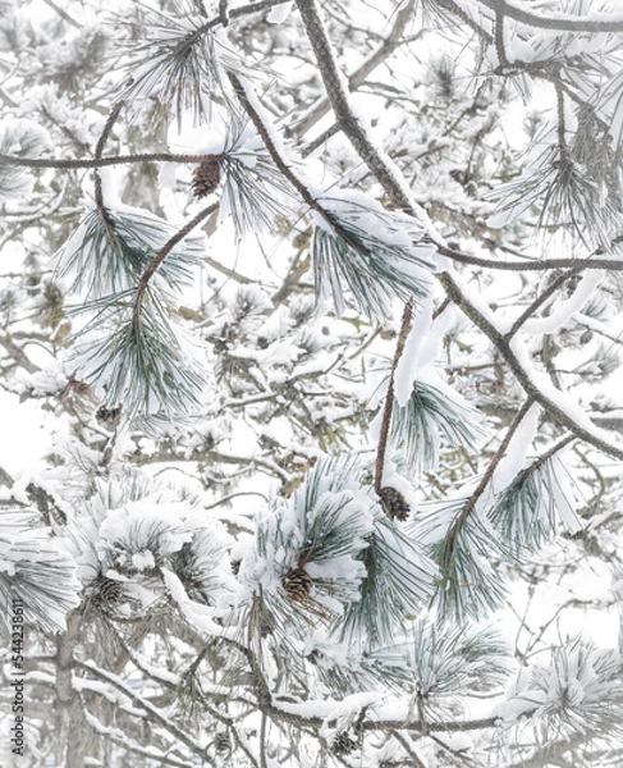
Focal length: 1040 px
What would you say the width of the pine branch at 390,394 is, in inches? approximately 0.3 in
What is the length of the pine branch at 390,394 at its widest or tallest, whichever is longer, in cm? approximately 22.0 cm
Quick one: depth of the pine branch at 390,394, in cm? approximately 119.7 cm
